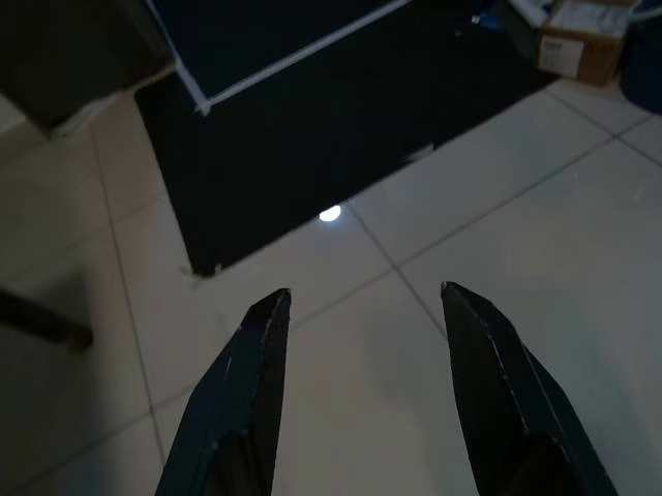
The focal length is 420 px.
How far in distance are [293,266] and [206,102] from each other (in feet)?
2.334

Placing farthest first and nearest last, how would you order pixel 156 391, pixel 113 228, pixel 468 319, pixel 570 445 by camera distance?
pixel 113 228 > pixel 156 391 > pixel 468 319 > pixel 570 445

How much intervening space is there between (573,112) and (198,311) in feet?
3.120

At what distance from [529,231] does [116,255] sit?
969 millimetres

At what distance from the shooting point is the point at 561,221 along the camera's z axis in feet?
2.769

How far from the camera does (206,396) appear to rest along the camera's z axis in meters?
0.072

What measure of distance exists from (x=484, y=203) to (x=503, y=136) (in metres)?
0.191

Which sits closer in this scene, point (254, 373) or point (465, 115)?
point (254, 373)

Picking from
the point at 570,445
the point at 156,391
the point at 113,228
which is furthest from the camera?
the point at 113,228

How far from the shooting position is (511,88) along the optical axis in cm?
105.1

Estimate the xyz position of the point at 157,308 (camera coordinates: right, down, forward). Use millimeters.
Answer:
(-402, 131, 954)

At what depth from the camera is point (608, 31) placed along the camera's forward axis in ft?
2.995

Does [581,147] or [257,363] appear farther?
[581,147]

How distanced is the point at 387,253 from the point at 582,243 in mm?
373

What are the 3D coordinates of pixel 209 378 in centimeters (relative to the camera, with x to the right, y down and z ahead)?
(-2.3, 2.3, 7.7)

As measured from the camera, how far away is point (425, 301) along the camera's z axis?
2.673ft

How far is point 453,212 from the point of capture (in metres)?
0.902

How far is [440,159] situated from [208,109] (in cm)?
74.7

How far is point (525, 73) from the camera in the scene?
106.4 centimetres

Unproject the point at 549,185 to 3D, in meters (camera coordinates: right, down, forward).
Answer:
(0.442, -0.135, 0.885)

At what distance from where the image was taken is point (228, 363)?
3.10 inches

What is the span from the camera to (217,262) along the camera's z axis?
0.978m

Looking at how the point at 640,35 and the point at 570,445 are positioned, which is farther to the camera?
the point at 640,35
